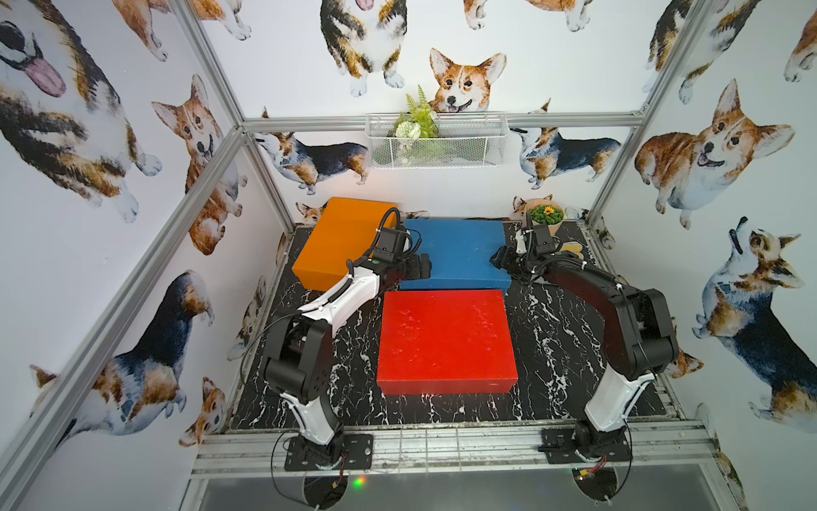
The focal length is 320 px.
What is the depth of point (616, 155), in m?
1.060
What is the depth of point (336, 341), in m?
0.938
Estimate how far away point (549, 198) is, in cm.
120.6
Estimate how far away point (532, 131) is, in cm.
100.8
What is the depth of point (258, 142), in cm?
99.5
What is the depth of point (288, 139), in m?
0.997
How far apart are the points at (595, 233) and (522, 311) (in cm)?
53.6
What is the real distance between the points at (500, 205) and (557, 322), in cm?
48.8
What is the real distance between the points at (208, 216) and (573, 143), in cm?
108.4
